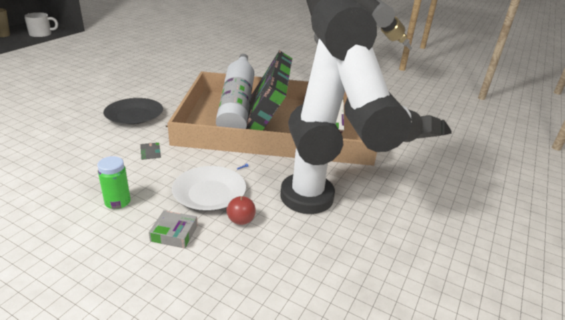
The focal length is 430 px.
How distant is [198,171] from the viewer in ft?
3.689

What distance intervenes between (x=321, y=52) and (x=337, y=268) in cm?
44.7

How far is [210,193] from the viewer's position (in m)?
1.074

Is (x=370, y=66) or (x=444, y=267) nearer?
(x=370, y=66)

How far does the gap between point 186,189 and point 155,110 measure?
0.446 metres

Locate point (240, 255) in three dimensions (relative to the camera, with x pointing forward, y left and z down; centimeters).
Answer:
(90.9, 8.9, 20.3)

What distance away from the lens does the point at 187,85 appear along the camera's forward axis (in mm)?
1621

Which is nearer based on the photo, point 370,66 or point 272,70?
point 370,66

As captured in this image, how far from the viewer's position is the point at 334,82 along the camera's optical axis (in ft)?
2.885

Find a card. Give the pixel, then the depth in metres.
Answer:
[150, 151], 1.222 metres

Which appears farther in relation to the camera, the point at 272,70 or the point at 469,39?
the point at 469,39

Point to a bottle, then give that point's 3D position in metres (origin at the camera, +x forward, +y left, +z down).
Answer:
(236, 95), at (1.234, 0.134, -0.188)

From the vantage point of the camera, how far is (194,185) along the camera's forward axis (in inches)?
43.11

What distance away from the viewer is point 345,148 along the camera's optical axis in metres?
1.211

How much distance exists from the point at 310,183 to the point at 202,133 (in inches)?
15.09

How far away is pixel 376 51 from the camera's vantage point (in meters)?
2.097

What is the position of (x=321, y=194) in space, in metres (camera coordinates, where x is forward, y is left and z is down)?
(1.049, -0.096, 0.084)

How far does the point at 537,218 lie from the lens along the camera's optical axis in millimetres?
1082

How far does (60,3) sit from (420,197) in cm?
189.4

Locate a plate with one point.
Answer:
[133,111]

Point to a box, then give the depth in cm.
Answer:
(173, 229), 92.1 cm
